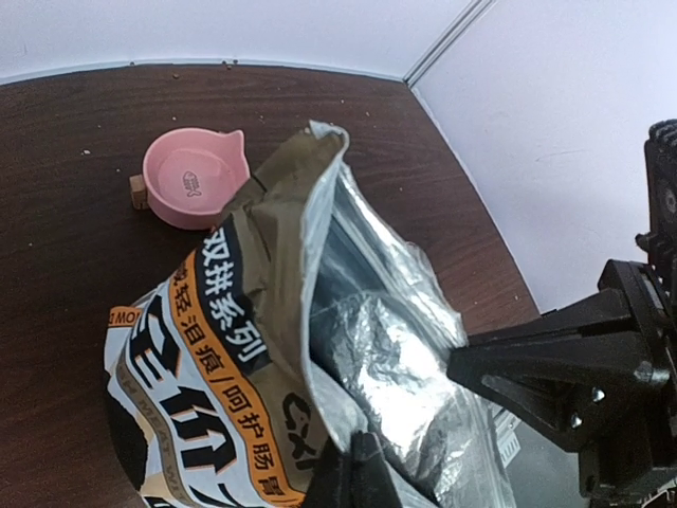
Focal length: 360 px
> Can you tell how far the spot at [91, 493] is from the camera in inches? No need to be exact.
9
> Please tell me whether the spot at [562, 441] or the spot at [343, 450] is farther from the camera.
spot at [562, 441]
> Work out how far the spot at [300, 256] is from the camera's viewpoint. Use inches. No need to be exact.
3
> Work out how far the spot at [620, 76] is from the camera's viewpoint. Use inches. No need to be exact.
20
